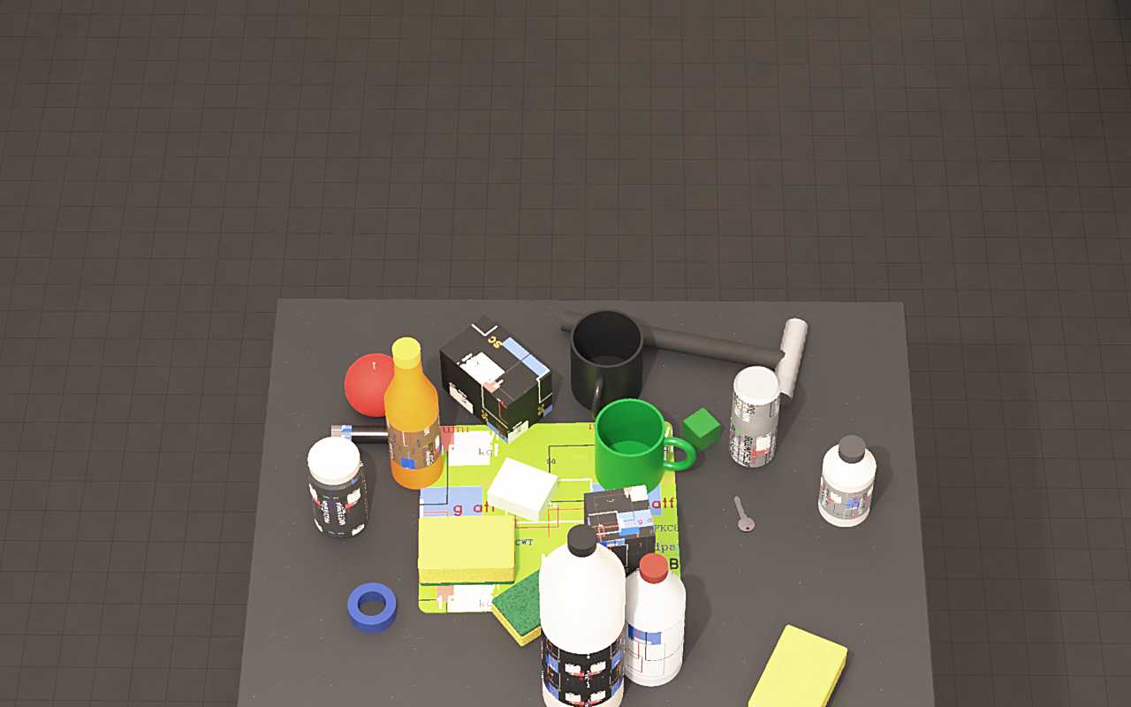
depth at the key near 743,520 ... 3.03 metres
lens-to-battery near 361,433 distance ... 3.08 metres
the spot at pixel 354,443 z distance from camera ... 3.09 metres
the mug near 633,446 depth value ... 3.09 metres
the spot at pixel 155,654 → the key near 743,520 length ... 1.20 metres
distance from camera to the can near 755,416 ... 2.99 metres
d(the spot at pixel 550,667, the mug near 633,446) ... 0.37 metres
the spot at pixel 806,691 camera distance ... 2.86 metres
